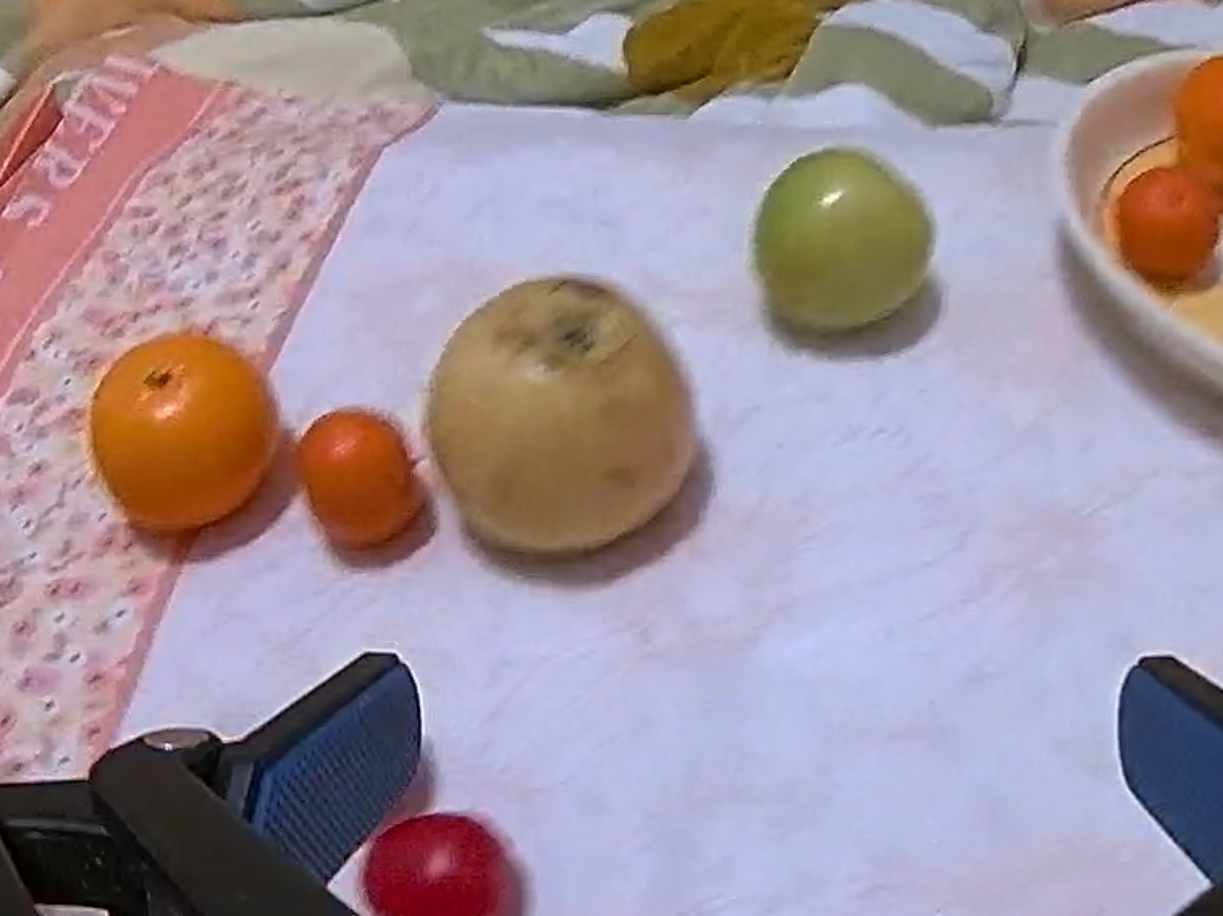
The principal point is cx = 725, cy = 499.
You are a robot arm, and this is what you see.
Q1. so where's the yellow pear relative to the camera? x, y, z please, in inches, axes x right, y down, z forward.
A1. (-1.9, 0.3, 11.4)

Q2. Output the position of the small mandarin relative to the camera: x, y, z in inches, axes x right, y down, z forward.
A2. (-4.1, 1.0, 12.1)

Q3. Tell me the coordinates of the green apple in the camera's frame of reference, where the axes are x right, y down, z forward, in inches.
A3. (1.0, -1.7, 13.9)

